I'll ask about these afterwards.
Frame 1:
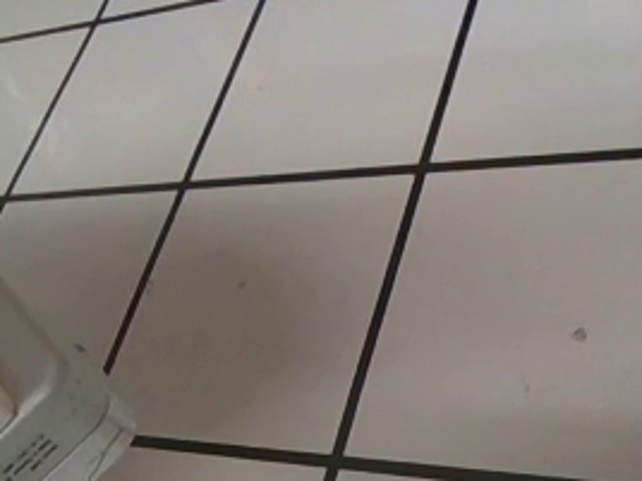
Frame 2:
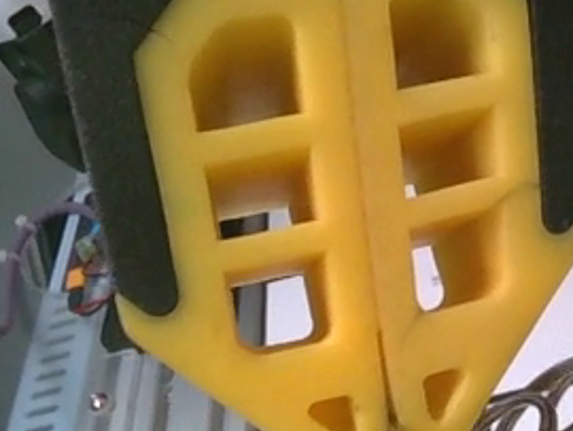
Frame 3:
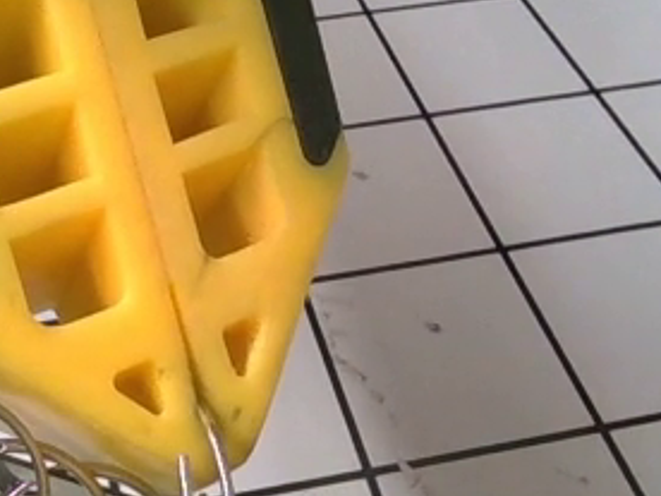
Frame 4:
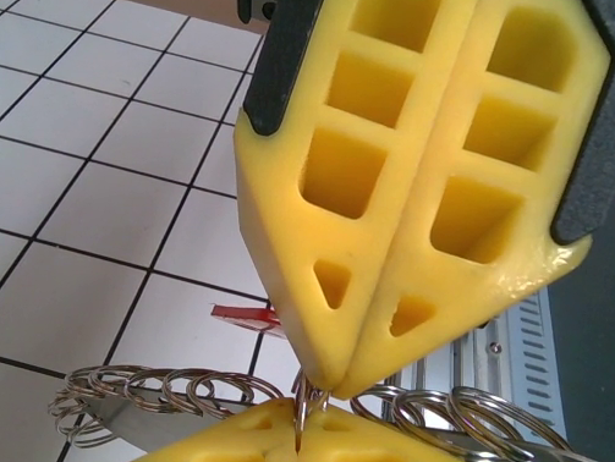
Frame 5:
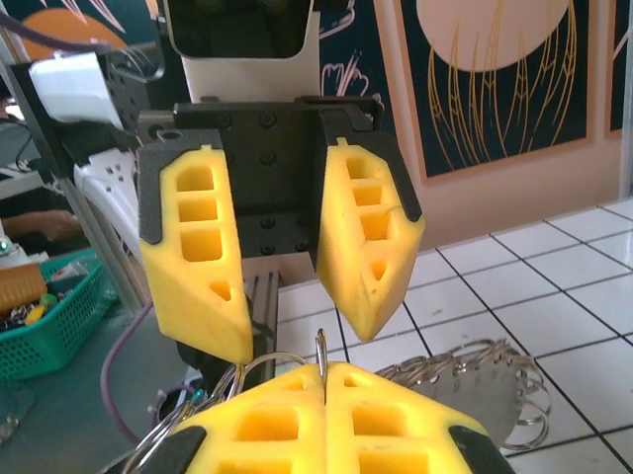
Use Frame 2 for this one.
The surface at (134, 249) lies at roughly 83 mm from the camera.
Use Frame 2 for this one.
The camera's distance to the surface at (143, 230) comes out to 83 mm.
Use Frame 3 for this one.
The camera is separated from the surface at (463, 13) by 604 mm.
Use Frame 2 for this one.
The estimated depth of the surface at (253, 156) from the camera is 82 mm.
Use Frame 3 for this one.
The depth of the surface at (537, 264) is 469 mm.
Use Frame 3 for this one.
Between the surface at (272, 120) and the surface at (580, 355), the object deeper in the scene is the surface at (580, 355).
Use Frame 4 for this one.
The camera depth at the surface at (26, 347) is 325 mm.
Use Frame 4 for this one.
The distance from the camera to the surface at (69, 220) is 399 mm.
